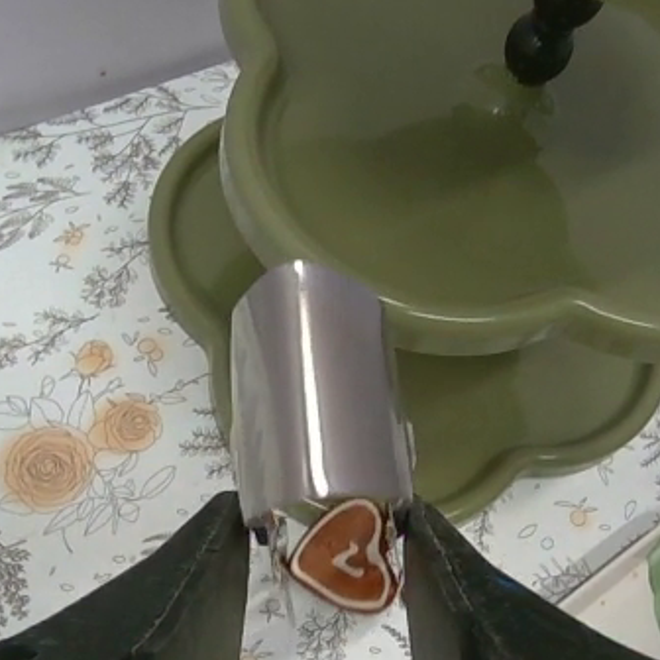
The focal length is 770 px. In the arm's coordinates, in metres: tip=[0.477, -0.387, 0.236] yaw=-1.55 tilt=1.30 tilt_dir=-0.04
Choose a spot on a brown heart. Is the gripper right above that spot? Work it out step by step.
Brown heart: at (338, 562)
Where the gripper would land: (327, 516)
Error right in the picture ≈ 0.001 m
Error up in the picture ≈ -0.011 m
Picture right, in the arm's axes = (cos(yaw), sin(yaw)) = (cos(-1.55), sin(-1.55)) = (0.021, -1.000)
Picture up, in the arm's axes = (-sin(yaw), cos(yaw)) = (1.000, 0.021)
Move = error right × picture right + error up × picture up = 0.001 × (0.021, -1.000) + (-0.011) × (1.000, 0.021) = (-0.011, -0.001) m
New position = tip + move = (0.477, -0.387) + (-0.011, -0.001) = (0.466, -0.388) m
Length of the move = √((-0.011)² + (-0.001)²) = 0.011 m
Lined up (within 0.02 m)? 0.011 < 0.02, so yes
